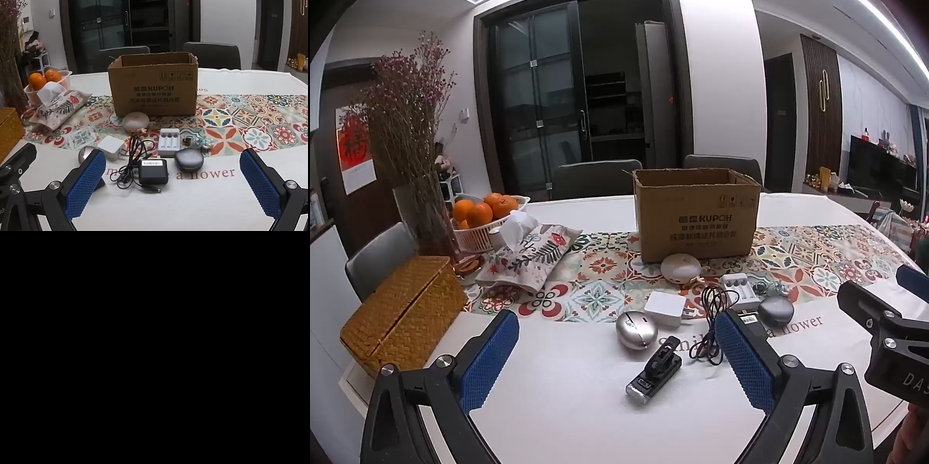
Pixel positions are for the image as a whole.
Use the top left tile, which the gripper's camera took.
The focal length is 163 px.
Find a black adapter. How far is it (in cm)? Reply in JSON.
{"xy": [153, 171], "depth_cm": 26.8}
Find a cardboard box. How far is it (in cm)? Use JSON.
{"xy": [153, 86], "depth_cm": 41.4}
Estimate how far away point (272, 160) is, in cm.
29.7
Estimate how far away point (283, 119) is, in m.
0.42
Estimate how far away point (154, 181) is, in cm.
26.2
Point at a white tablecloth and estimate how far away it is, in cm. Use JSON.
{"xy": [222, 199], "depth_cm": 23.7}
